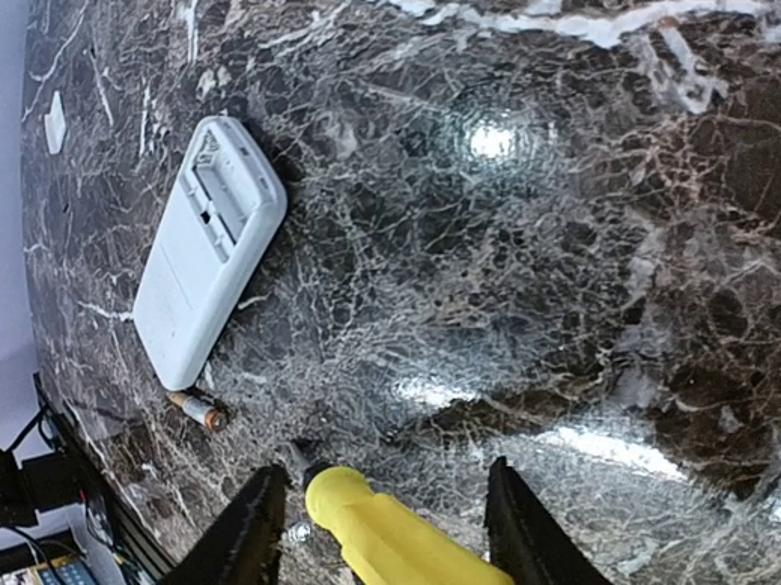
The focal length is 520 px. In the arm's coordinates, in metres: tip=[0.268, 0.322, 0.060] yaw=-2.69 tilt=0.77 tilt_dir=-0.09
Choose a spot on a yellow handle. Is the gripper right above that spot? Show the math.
Yellow handle: at (392, 546)
Spot straight below the gripper: (503, 410)
Gap right in the image ≈ 0.004 m
Gap up in the image ≈ -0.011 m
Image right, in the arm's axes = (cos(yaw), sin(yaw)) = (cos(-2.69), sin(-2.69)) = (-0.900, -0.436)
Image up, in the arm's axes = (-sin(yaw), cos(yaw)) = (0.436, -0.900)
Move = gap right · image right + gap up · image up = 0.004 · (-0.900, -0.436) + (-0.011) · (0.436, -0.900) = (-0.008, 0.008) m
Target = tip + move = (0.268, 0.322) + (-0.008, 0.008) = (0.260, 0.330) m
Length of the move = √((-0.008)² + 0.008²) = 0.011 m
Lined up (within 0.02 m)? 0.011 < 0.02, so yes
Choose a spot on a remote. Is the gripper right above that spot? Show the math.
Remote: at (203, 253)
Spot straight below the gripper: (503, 410)
Gap right in the image ≈ -0.117 m
Gap up in the image ≈ 0.037 m
Image right, in the arm's axes = (cos(yaw), sin(yaw)) = (cos(-2.69), sin(-2.69)) = (-0.900, -0.436)
Image up, in the arm's axes = (-sin(yaw), cos(yaw)) = (0.436, -0.900)
Move = gap right · image right + gap up · image up = -0.117 · (-0.900, -0.436) + 0.037 · (0.436, -0.900) = (0.121, 0.018) m
Target = tip + move = (0.268, 0.322) + (0.121, 0.018) = (0.389, 0.340) m
Length of the move = √(0.121² + 0.018²) = 0.122 m
Lined up (within 0.02 m)? 0.122 ≥ 0.02, so no
